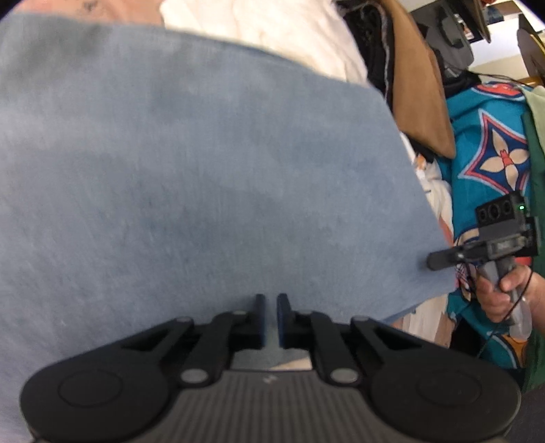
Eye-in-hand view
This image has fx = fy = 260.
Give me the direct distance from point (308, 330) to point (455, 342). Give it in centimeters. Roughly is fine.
Looks like 60 centimeters.
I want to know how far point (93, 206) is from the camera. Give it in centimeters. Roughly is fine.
Estimated at 10 centimeters.
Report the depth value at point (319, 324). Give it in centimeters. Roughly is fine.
Roughly 9 centimeters from the viewpoint.
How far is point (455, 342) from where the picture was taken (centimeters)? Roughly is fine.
That's 44 centimeters.
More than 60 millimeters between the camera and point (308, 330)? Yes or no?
Yes
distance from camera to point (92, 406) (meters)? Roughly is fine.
0.04 meters or so.
